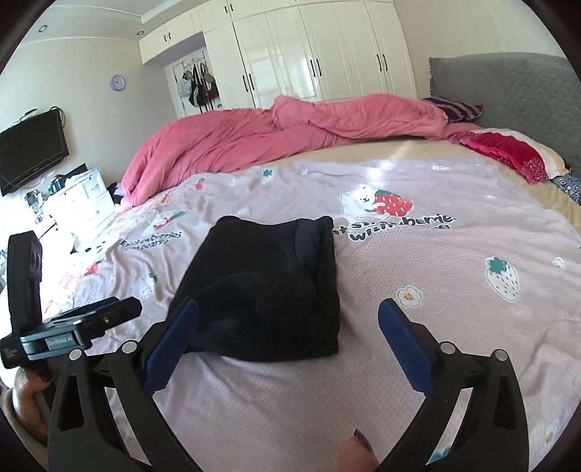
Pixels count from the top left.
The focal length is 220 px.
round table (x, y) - not visible
the surface at (x=110, y=288) depth value - 358 millimeters
rumpled pink duvet visible - 1
lilac strawberry-bear bedsheet in frame - 1
